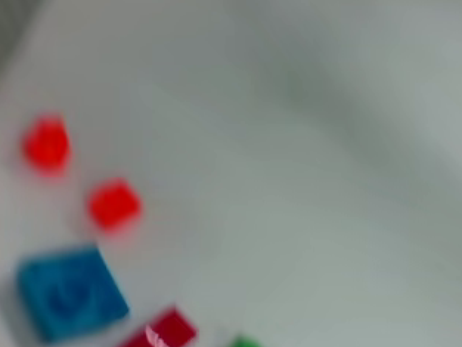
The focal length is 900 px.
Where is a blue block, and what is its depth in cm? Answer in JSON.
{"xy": [71, 296], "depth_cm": 32.8}
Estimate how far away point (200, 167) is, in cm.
41.1
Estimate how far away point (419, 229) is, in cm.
46.4
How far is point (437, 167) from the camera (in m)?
0.503
